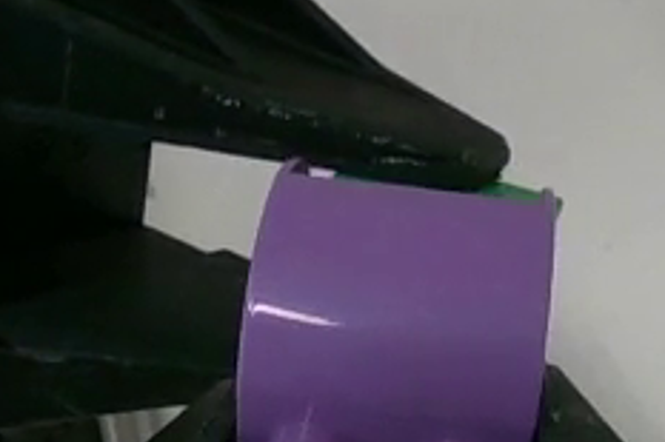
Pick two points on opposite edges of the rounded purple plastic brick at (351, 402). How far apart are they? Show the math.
Real size ≈ 3.2 cm
Opposite edges: (238, 390), (536, 424)
Size in pixels = sqrt((536 - 238)^2 + (424 - 390)^2) = 300 px
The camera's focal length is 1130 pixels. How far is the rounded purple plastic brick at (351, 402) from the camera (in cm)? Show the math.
Depth = focal length * real size / size in pixels = 1130 * 3.2 / 300 = 12.1 cm
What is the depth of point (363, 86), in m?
0.170
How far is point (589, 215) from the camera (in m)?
0.518
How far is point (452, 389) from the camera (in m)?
0.120
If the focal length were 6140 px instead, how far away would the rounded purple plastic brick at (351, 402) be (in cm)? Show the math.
Depth = focal length * real size / size in pixels = 6140 * 3.2 / 300 = 65.5 cm
